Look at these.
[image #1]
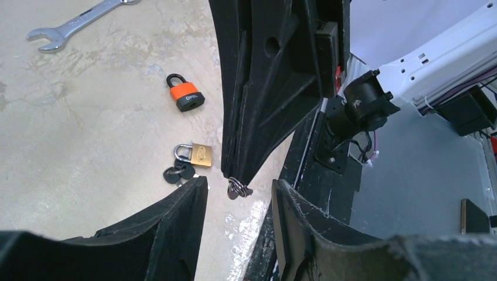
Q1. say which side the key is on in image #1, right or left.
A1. Left

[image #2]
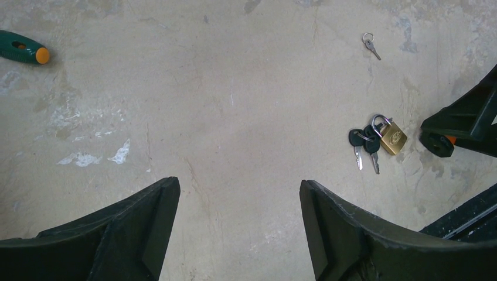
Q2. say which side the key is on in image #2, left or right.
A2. Right

